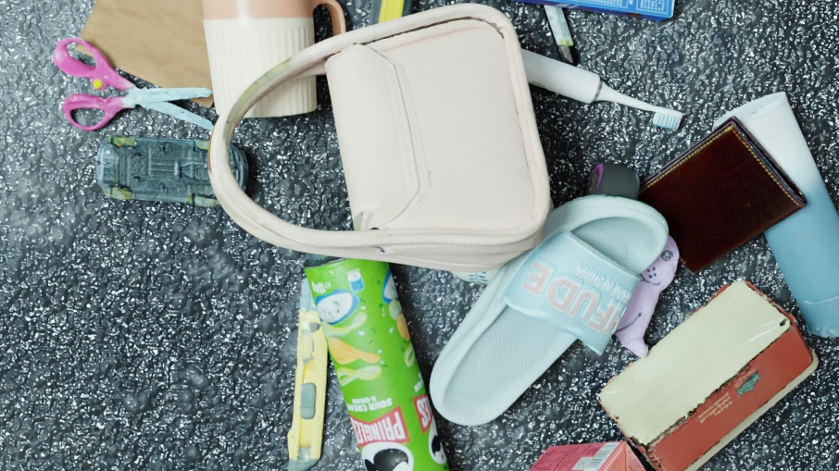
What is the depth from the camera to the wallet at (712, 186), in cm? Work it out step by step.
Opposite edges: (670, 235), (778, 164)
Physical size parallel to the image plane ≈ 10.9 cm
Apparent size = √((778 − 670)² + (235 − 164)²) = 129 px
Focal length ≈ 850 px
Distance = focal length × physical size ÷ apparent size = 850 × 10.9 ÷ 129 = 71.8 cm
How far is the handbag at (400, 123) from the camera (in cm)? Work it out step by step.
Opposite edges: (209, 146), (543, 146)
Physical size parallel to the image plane ≈ 24.2 cm
Apparent size = 543 − 209 = 334 px
Distance = focal length × physical size ÷ apparent size = 850 × 24.2 ÷ 334 = 61.6 cm
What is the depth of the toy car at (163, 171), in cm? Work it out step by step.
Opposite edges: (96, 164), (248, 177)
Physical size parallel to the image plane ≈ 12.5 cm
Apparent size = √((248 − 96)² + (177 − 164)²) = 153 px
Distance = focal length × physical size ÷ apparent size = 850 × 12.5 ÷ 153 = 69.4 cm
